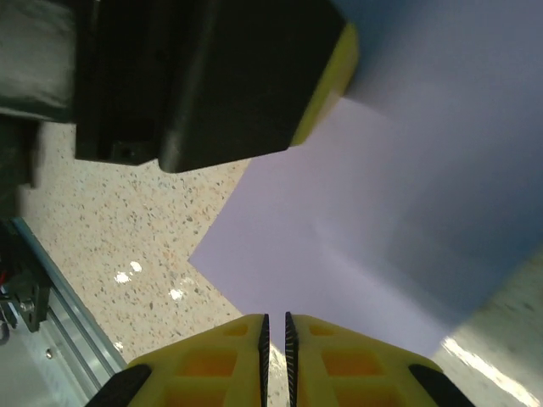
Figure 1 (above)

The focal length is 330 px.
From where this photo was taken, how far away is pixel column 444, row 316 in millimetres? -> approx. 109 mm
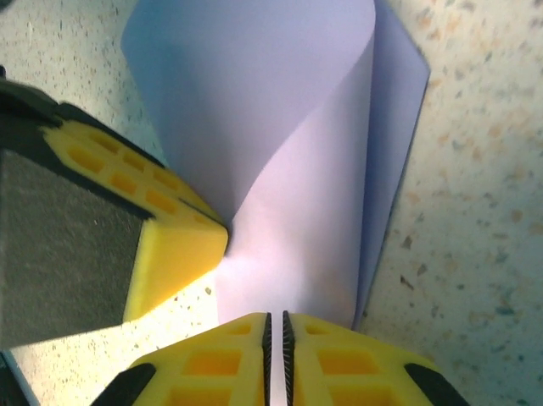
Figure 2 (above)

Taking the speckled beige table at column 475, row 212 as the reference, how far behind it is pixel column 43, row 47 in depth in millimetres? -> approx. 155 mm
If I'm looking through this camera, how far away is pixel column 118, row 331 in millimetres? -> approx. 183 mm
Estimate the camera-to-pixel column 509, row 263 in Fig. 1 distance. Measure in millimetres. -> approx. 96 mm
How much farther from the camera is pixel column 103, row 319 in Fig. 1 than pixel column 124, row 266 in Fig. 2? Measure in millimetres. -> 165 mm
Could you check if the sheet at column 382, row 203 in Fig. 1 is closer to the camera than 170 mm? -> yep
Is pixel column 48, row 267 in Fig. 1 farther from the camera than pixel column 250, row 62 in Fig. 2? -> yep
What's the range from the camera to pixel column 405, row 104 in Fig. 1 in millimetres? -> approx. 108 mm
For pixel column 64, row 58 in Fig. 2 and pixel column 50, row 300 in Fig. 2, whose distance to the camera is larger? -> pixel column 64, row 58 in Fig. 2
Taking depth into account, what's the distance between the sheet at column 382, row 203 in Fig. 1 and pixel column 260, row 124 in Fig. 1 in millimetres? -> approx. 55 mm
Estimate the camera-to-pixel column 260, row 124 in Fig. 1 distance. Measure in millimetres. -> approx. 88 mm
